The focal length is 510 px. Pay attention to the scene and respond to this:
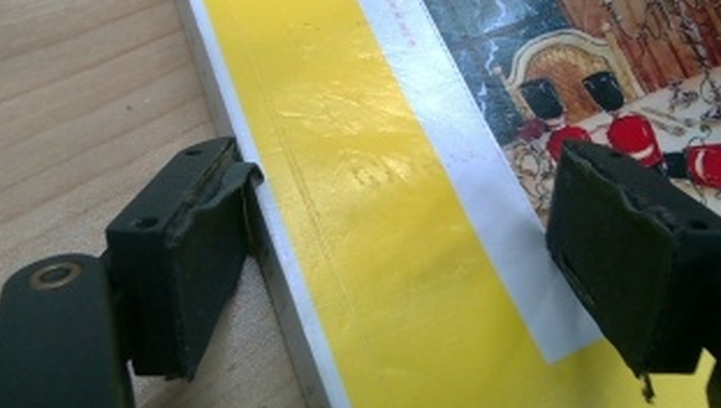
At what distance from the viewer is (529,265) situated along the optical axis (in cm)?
9.7

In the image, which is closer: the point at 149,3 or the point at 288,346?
the point at 288,346

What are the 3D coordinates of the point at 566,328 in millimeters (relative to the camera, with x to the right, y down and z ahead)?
(38, 23, 94)

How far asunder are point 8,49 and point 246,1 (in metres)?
0.056

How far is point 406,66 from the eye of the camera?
0.119 metres

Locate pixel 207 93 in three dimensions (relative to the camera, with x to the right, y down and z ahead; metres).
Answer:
(-0.037, -0.027, 0.120)

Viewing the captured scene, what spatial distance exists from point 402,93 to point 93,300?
0.257ft

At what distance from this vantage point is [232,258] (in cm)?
8.9

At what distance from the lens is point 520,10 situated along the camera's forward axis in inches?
5.13

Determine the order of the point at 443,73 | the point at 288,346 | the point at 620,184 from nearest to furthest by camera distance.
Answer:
the point at 620,184 < the point at 288,346 < the point at 443,73

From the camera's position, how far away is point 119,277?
0.067 metres

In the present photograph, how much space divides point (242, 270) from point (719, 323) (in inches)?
3.14

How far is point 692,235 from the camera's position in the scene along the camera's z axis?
0.213 feet

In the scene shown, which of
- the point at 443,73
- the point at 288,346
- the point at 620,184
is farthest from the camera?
the point at 443,73

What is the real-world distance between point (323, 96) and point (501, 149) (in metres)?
0.043

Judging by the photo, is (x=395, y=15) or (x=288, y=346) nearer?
(x=288, y=346)

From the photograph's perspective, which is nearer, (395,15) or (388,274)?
(388,274)

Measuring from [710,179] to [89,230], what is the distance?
0.470ft

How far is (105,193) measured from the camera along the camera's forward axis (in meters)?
0.106

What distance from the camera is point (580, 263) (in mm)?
89

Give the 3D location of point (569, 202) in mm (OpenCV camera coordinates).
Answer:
(38, 0, 91)

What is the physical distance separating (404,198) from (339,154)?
0.054 feet

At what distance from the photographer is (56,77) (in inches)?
4.52
